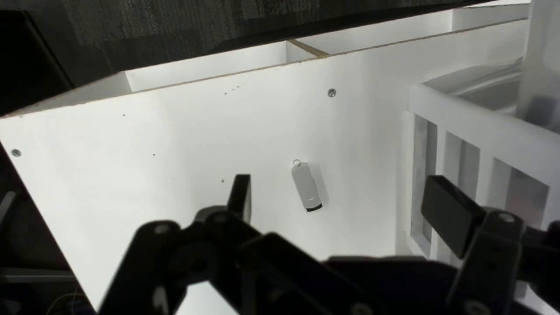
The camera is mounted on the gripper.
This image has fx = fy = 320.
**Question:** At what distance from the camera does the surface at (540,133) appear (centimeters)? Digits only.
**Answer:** 17.2

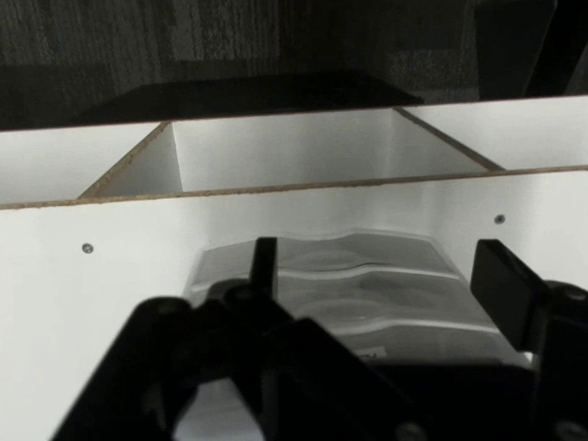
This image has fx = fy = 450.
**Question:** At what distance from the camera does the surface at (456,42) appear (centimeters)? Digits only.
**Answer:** 101.3

